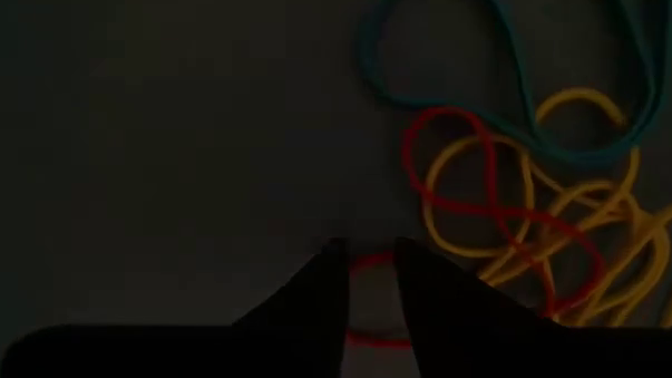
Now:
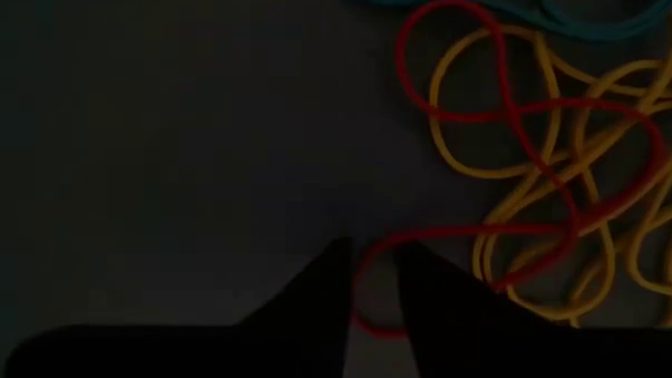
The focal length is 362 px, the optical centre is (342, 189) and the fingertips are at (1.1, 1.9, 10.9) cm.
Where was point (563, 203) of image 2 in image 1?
[535, 282]
